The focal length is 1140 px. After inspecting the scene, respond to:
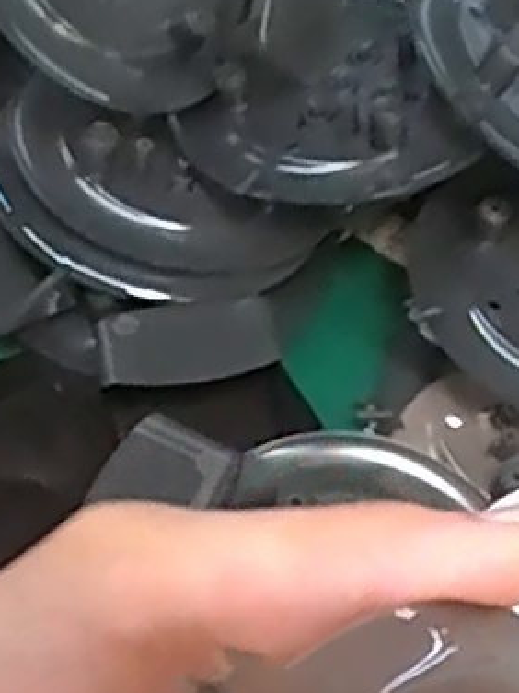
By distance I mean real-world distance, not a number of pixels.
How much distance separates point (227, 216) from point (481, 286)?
0.219 feet

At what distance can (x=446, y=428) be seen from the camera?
28.7 cm

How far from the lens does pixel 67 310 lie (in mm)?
290

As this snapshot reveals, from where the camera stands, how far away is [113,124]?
28.7 centimetres

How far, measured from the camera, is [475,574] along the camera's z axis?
0.429 ft

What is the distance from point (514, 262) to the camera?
0.294 m

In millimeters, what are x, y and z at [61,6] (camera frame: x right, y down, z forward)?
(-47, -80, 273)

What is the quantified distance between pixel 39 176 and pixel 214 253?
0.052 meters

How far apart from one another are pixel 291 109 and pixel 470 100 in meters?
0.045

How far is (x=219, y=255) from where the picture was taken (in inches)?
11.09

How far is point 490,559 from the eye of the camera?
13.1cm

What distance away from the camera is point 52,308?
289 mm

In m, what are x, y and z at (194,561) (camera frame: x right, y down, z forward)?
(-0.008, 0.025, 0.132)

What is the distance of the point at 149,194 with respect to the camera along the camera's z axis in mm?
288

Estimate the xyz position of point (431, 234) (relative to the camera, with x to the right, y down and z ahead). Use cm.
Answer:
(4.5, -2.9, 30.0)
